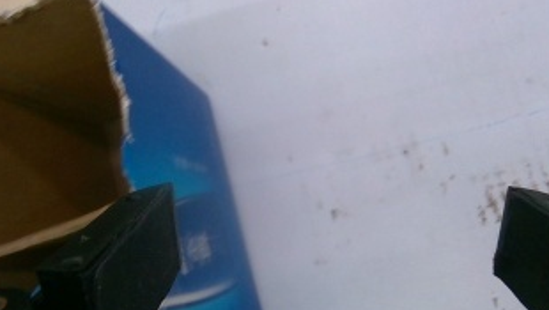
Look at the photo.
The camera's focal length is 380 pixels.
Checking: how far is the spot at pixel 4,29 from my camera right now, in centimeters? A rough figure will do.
19 centimeters.
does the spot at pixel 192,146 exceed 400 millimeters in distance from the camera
No.
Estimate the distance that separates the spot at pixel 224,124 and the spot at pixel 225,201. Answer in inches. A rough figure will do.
3 inches.
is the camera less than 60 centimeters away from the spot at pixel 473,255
Yes.
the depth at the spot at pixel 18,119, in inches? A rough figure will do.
10 inches.
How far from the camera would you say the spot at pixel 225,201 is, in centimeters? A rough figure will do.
30 centimeters.
